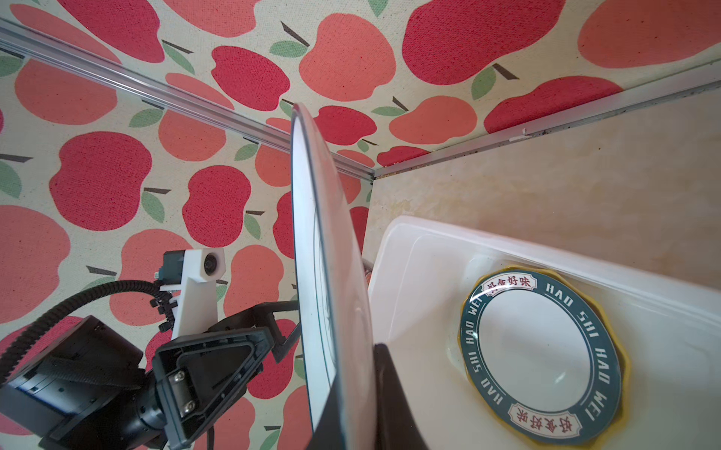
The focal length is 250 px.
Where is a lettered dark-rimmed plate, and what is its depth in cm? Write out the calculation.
Position in the image: (537, 344)
Edges: (485, 400), (596, 314)
Size in pixels = √((596 - 485)² + (400 - 314)²) = 140 px
Actual size ≈ 17.0 cm
Distance from the camera = focal length · actual size / size in pixels = 250 · 17.0 / 140 = 30.4 cm
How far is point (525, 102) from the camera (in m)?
0.399
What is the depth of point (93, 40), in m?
0.438
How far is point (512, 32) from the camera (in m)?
0.299
